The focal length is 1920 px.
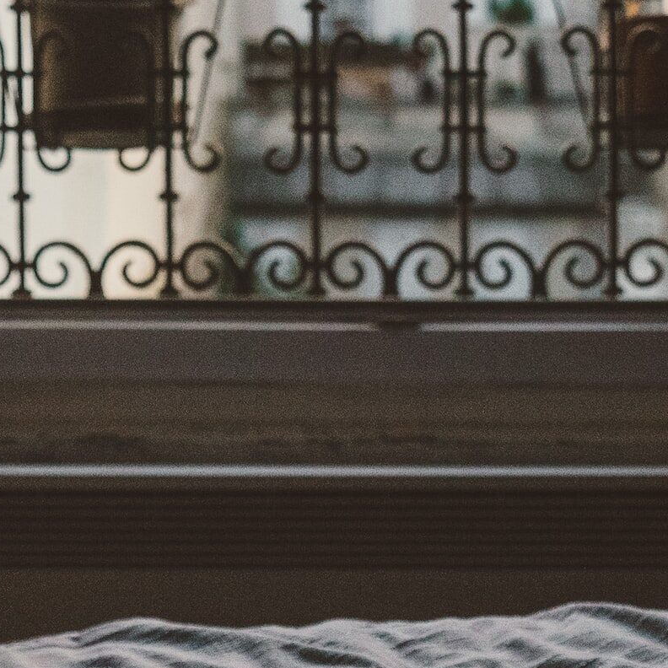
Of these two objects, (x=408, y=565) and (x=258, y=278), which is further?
(x=258, y=278)

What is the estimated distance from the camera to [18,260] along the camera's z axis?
143 inches

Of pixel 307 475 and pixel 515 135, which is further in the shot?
pixel 515 135

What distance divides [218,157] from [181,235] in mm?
6028

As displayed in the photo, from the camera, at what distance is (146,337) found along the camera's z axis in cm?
340

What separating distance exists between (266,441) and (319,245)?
0.45m

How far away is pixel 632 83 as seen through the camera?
11.9 ft

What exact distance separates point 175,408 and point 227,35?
568 inches

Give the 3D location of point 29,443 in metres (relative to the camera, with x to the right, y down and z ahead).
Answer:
(-0.53, 0.19, 3.37)

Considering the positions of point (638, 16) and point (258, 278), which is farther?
point (258, 278)

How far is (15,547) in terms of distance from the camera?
3.20 meters

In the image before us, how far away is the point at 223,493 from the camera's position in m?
3.20

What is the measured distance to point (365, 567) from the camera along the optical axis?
3184 mm

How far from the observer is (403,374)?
3.38m

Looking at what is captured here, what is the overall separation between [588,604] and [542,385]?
149 cm

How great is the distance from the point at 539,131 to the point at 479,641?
60.9ft

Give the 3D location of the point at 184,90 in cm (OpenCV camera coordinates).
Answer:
(-29, -48, 377)

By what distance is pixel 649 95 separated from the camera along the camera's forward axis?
3613 mm

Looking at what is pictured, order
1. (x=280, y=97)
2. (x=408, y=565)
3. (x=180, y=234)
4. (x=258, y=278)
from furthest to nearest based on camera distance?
(x=280, y=97) > (x=258, y=278) > (x=180, y=234) > (x=408, y=565)

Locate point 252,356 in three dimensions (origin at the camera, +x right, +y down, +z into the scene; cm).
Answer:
(-14, 4, 339)

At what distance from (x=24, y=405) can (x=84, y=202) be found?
260cm

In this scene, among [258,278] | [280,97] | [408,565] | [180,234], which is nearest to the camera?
[408,565]

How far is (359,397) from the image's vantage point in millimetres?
3384
